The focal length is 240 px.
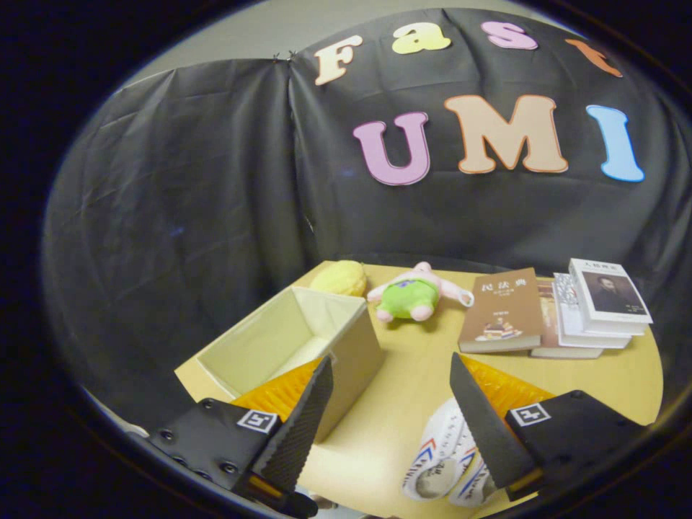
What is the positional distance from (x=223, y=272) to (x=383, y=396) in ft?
2.477

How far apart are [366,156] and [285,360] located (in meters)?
0.838

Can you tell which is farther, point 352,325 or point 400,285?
point 400,285

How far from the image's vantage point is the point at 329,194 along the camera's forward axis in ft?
3.358

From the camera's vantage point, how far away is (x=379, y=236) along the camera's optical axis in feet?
3.190

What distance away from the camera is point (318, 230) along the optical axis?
109.9 cm

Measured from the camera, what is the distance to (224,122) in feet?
2.354

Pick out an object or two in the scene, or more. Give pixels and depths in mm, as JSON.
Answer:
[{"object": "brown book", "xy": [502, 311], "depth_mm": 384}, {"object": "box", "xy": [286, 339], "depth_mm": 452}, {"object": "plush toy", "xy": [416, 295], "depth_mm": 467}, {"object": "tabletop", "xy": [401, 375], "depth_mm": 380}]

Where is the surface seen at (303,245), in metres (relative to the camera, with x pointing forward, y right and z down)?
(1.103, -0.204, -0.076)

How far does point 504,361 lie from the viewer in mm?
320

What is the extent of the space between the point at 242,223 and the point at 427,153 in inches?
29.54

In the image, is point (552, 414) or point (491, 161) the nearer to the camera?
point (552, 414)

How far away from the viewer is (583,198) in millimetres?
413

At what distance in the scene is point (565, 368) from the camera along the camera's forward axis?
9.32 inches

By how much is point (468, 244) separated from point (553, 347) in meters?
0.549

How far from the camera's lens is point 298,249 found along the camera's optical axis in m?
1.080

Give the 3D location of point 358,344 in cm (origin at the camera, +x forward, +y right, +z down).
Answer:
(34.1, 1.5, 14.8)

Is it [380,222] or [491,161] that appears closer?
[491,161]
